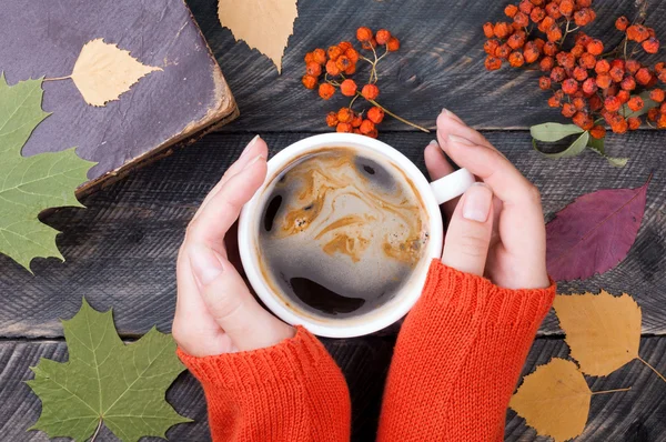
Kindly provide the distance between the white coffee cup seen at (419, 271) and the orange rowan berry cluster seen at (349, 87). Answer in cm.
around 10.5 centimeters
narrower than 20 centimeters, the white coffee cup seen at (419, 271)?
yep
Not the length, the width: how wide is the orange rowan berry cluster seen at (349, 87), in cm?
around 5.4 centimeters
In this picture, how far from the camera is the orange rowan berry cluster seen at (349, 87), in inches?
around 20.4 inches
